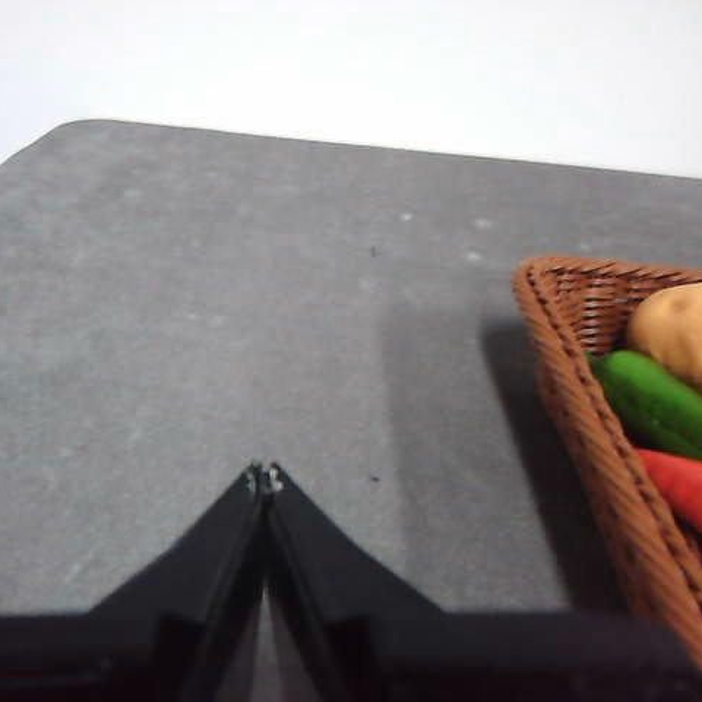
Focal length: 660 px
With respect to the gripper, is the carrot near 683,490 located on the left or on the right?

Right.

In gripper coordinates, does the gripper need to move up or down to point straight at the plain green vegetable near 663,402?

Down.

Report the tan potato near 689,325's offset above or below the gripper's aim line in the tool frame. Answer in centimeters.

3.1 cm down.

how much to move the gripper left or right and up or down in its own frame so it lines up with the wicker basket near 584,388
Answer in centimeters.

12.7 cm to the right and 3.6 cm down.

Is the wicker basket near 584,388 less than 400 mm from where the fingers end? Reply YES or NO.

YES.

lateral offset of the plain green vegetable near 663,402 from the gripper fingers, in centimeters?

18.4 cm to the right.

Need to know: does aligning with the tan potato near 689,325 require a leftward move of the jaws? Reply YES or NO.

NO.

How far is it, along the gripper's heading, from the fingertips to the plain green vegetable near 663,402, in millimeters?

177 mm.

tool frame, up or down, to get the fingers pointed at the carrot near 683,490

Down.

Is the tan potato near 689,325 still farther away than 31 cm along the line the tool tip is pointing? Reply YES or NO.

NO.

